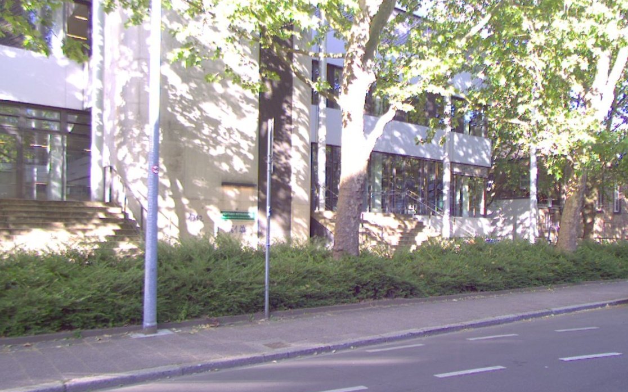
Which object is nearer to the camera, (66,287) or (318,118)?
(66,287)

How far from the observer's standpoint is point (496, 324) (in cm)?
974

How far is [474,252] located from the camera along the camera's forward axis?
14.9 m

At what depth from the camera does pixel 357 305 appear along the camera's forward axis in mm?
10537

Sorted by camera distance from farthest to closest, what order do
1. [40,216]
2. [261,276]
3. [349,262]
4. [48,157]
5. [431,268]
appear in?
[48,157] → [40,216] → [431,268] → [349,262] → [261,276]

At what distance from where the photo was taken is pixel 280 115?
19.4 meters

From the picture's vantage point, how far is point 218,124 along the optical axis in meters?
18.0

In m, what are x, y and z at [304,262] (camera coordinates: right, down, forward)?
(-0.18, 1.23, 10.69)

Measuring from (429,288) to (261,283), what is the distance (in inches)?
168

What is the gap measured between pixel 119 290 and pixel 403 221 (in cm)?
1594

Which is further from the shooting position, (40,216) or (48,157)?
(48,157)

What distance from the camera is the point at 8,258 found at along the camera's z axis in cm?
832

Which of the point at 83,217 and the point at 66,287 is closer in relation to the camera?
the point at 66,287

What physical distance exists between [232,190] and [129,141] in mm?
3349

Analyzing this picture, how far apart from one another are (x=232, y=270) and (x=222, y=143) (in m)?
8.76

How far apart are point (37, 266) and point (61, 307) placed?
103cm

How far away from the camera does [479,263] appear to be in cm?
1352

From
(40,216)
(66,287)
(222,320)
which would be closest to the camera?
(66,287)

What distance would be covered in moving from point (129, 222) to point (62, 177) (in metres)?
4.75

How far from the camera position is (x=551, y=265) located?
49.7 ft

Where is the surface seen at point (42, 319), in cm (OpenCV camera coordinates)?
(-364, 160, 763)

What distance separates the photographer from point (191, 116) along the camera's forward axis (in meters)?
17.4

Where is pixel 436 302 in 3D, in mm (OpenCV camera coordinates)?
(2562, 2138, 11380)
